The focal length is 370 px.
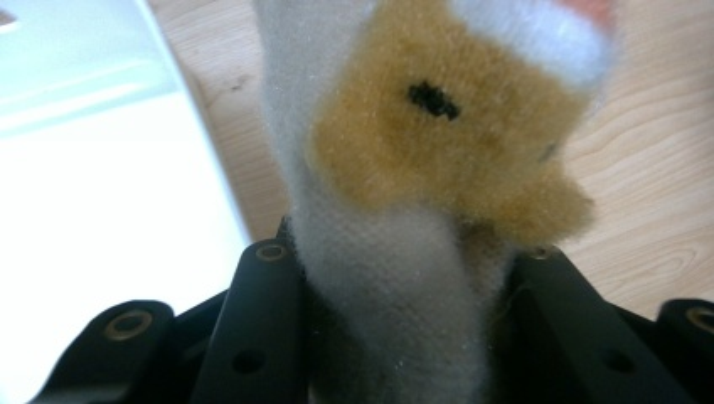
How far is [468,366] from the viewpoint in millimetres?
64

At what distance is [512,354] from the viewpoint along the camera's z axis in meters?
0.069

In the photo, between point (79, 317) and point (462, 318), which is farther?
point (79, 317)

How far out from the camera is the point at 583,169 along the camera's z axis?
282 millimetres

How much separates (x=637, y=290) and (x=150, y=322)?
35.6 centimetres

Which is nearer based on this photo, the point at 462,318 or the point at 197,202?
the point at 462,318

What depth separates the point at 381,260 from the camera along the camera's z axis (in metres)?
0.064

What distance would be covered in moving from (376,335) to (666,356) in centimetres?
5.1

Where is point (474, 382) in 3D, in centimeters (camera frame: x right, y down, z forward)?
(2.1, 3.2, 6.4)

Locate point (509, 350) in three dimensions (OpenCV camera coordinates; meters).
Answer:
(0.029, 0.028, 0.069)

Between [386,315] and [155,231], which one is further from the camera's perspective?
[155,231]

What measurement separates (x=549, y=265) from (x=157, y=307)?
7.5 cm

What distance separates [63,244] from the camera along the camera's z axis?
225 mm

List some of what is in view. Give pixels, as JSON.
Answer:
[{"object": "grey-and-tan plush toy", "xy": [421, 152]}]

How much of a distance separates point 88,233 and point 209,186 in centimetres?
7.9

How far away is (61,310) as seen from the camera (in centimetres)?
22.7

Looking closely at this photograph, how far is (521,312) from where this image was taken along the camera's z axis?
0.222 ft

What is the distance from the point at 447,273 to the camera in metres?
0.066
